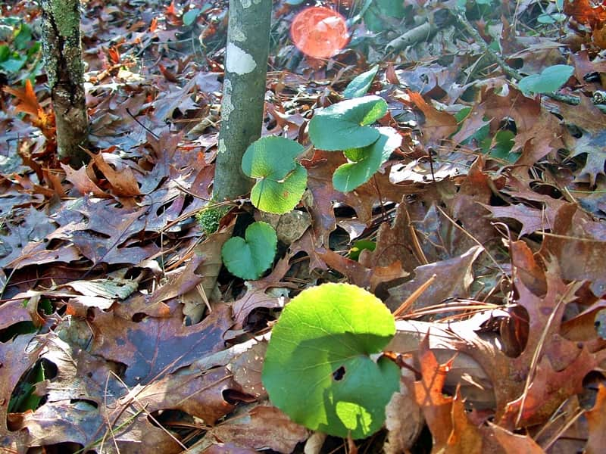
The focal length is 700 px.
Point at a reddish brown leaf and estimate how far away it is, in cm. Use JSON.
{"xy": [157, 343], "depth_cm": 42.0}
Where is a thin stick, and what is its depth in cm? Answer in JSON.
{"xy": [413, 296], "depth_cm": 36.3}
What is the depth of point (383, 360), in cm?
32.4
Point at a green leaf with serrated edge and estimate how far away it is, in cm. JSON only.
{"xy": [332, 361], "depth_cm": 32.4}
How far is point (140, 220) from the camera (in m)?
0.56
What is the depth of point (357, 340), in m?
0.32
